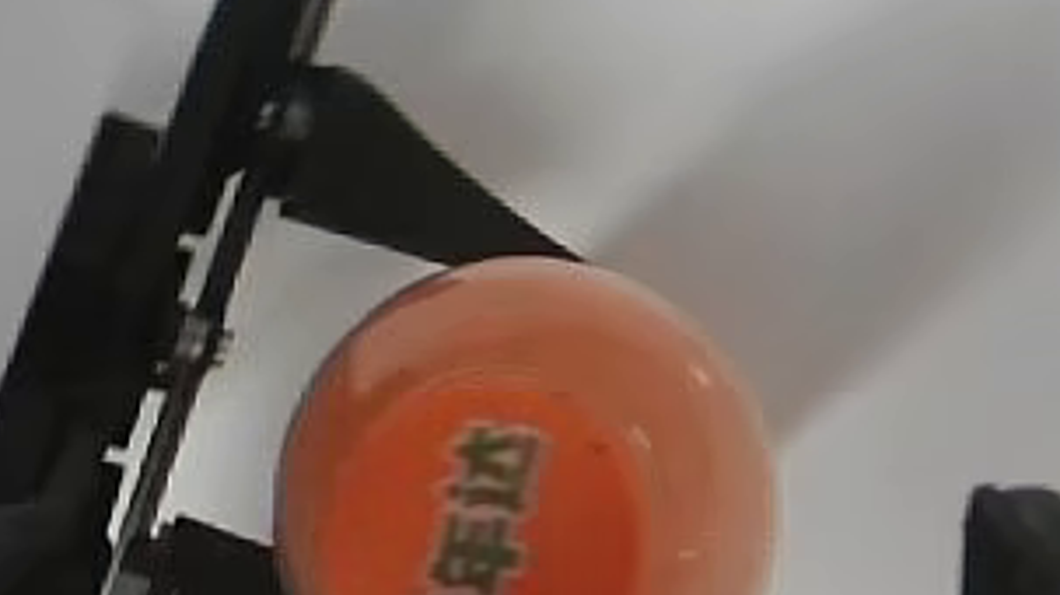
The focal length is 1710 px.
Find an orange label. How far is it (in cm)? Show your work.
Location: (488, 530)
Edges: (320, 547), (641, 547)
Span in the image = 641 - 320 = 321 px
Real span ≈ 2.9 cm
Depth = focal length · real span / span in the image = 1710 · 2.9 / 321 = 15.4 cm
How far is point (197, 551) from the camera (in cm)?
28.6
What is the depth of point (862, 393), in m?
0.391
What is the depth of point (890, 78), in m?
0.397
